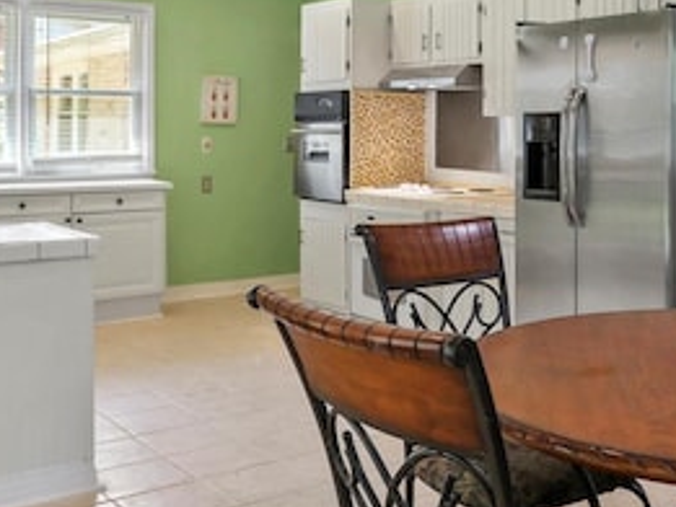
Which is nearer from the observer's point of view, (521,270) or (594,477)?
(594,477)

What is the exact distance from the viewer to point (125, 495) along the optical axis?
341 cm

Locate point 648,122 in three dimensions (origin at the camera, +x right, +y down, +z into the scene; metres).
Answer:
(1.23, -0.51, 3.48)

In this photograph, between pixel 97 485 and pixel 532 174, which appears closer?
pixel 97 485

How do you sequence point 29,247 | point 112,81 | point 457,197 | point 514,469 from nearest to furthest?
point 514,469 < point 29,247 < point 457,197 < point 112,81

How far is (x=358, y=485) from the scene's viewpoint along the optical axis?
1534 millimetres

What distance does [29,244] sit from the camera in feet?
10.7

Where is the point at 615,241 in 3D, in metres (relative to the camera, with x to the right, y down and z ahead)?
(1.14, -0.05, 3.69)

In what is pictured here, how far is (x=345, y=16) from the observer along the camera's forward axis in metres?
5.78

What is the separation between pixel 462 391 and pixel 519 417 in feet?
1.16

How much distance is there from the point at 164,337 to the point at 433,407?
15.4 feet

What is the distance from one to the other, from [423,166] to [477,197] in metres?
1.11

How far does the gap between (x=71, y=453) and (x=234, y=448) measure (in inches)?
24.9

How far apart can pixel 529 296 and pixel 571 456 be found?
2.81 meters

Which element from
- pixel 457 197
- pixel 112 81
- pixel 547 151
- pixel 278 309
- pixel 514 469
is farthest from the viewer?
pixel 112 81

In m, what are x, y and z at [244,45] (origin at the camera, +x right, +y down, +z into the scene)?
(-0.69, -1.58, 6.92)

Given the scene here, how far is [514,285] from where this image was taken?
430 cm

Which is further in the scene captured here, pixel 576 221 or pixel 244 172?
pixel 244 172

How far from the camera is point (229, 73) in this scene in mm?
6883

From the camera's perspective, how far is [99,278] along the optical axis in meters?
6.19

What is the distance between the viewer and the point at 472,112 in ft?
18.5

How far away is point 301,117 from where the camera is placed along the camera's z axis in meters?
6.19

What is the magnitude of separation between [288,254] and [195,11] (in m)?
1.99
